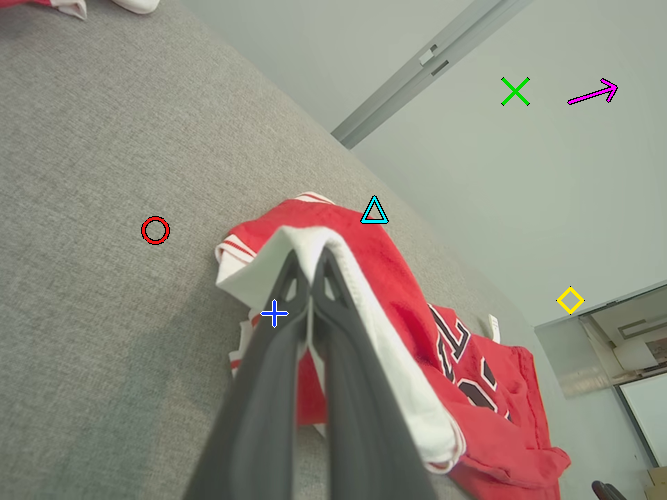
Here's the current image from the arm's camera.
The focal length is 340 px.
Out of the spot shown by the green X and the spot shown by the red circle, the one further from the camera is the spot shown by the green X.
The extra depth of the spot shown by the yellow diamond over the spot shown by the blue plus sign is 109.2 cm.
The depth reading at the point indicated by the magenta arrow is 67.8 cm.
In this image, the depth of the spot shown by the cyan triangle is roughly 37.7 cm.
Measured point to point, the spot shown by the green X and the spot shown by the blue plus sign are 78.5 cm apart.
